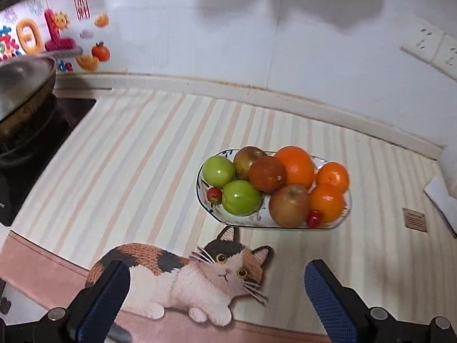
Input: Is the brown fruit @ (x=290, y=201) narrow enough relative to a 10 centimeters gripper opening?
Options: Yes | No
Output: Yes
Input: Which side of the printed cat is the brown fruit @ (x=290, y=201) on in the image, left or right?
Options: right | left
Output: right
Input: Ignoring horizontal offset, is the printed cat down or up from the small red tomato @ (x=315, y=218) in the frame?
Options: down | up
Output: down
